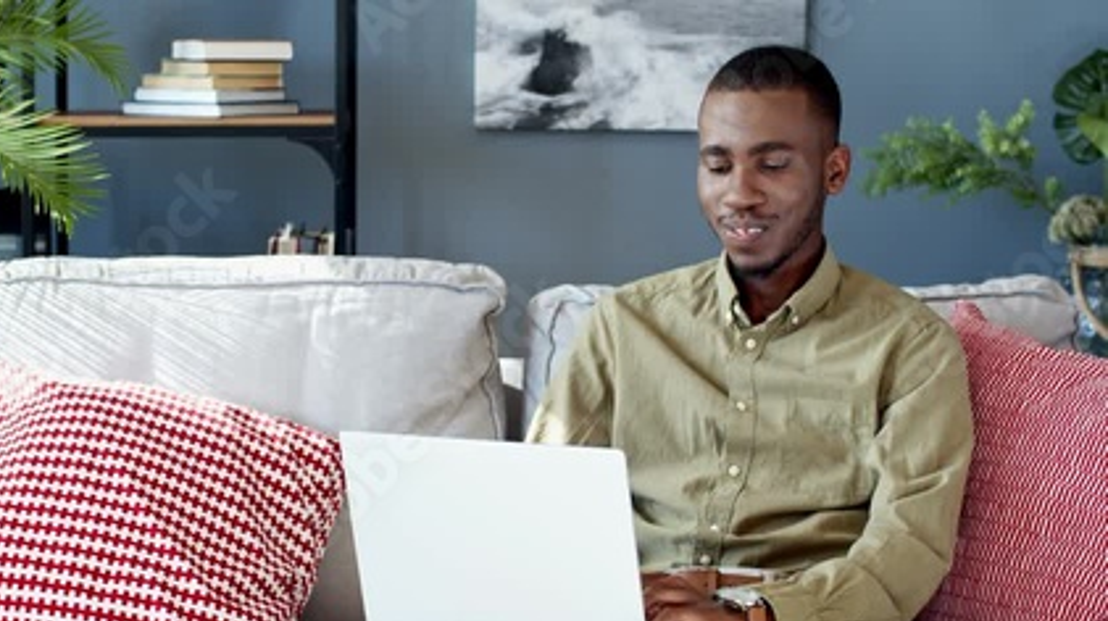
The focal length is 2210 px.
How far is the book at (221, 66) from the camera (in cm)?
403.1
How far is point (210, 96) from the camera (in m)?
4.020
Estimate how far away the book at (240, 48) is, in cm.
402.3
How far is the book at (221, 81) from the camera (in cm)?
402.7
